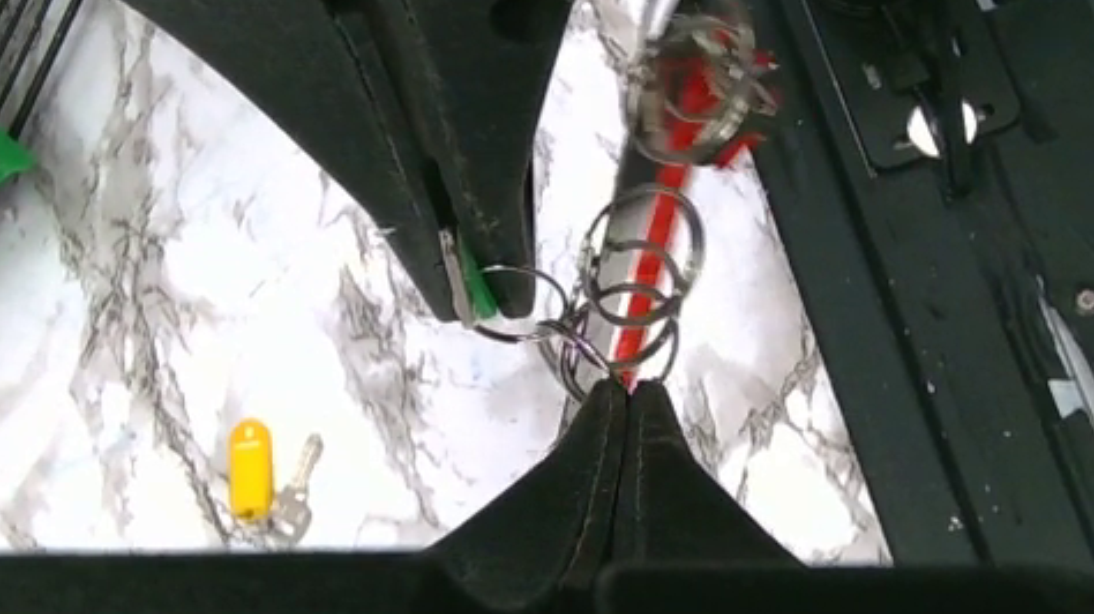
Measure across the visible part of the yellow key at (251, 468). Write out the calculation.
True size ≈ 4.8 cm
Opposite edges: (251, 421), (251, 520)
Size in pixels = 520 − 421 = 99 px
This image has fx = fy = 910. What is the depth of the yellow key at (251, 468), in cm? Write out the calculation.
Depth = focal length × true size / size in pixels = 910 × 4.8 / 99 = 44.1 cm
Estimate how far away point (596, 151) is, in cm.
43.4
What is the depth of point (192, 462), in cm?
44.9
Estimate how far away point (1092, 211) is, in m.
0.387
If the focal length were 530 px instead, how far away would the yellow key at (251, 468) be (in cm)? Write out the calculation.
Depth = focal length × true size / size in pixels = 530 × 4.8 / 99 = 25.7 cm
